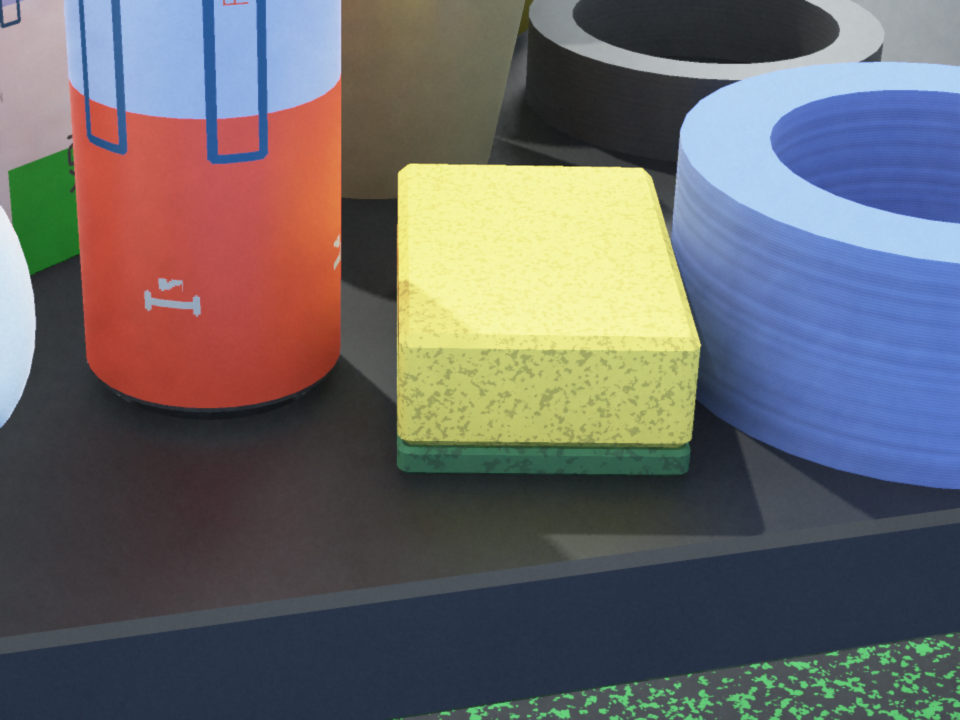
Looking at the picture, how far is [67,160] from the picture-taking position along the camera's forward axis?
0.461 m

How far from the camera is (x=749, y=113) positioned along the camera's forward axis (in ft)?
1.435

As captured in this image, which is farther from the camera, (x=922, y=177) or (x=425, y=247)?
(x=922, y=177)

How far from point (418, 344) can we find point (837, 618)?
9.7 centimetres

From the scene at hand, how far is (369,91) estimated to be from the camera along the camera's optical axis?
491mm

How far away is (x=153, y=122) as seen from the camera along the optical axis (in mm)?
374

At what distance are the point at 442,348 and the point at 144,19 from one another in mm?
81

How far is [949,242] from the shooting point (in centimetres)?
37.9

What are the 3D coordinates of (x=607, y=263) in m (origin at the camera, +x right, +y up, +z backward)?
(0.026, 0.020, -0.408)

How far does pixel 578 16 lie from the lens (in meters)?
0.586

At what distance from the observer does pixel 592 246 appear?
0.416 metres

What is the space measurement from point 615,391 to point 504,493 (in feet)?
0.095

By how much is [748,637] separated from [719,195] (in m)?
0.087

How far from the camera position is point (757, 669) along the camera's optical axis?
1449 millimetres

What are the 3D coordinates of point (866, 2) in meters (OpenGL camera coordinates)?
(0.129, 0.119, -0.672)

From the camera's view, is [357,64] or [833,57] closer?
[357,64]
